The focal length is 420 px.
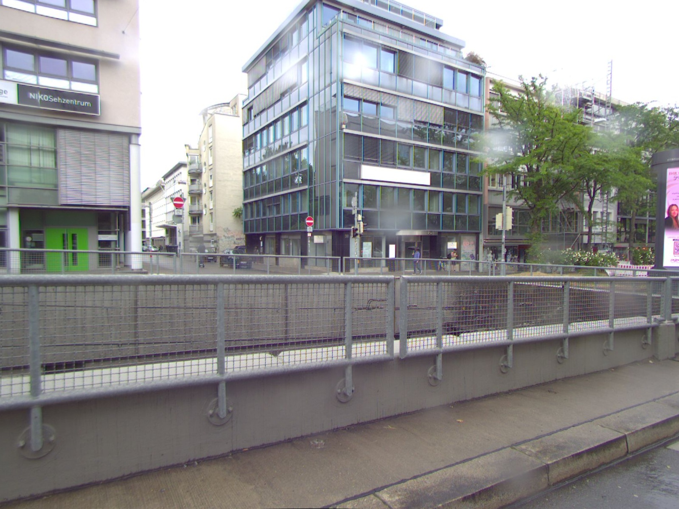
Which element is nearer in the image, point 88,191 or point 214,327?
point 214,327

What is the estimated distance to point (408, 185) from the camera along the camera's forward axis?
3093 cm

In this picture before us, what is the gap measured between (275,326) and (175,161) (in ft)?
220

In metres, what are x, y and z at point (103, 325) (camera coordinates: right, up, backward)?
(-5.37, -1.57, -9.22)

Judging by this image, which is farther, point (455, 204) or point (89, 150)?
point (455, 204)

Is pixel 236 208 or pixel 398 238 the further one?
pixel 236 208

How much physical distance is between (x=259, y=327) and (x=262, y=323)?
127mm

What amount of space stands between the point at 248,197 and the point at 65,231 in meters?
21.1

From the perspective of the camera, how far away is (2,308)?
322 inches

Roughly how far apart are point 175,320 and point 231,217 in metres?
44.7

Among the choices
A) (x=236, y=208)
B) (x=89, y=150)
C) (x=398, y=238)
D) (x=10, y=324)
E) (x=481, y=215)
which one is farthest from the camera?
(x=236, y=208)

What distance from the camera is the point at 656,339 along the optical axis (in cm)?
614

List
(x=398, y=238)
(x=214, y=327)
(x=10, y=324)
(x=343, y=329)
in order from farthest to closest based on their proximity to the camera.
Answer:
(x=398, y=238) > (x=343, y=329) > (x=214, y=327) > (x=10, y=324)

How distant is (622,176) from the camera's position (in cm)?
3264

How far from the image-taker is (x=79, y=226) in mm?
20418

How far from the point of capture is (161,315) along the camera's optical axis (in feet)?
32.5

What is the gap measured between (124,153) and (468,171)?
2565 cm

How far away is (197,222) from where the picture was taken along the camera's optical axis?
5736 centimetres

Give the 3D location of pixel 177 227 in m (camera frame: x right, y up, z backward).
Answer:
(-28.33, 4.46, -71.52)

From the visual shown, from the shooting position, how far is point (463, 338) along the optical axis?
632 inches

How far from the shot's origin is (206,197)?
5482 cm

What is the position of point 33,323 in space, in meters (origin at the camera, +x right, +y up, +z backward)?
(-6.52, -1.41, -8.54)

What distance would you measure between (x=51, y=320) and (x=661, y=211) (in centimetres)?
1892
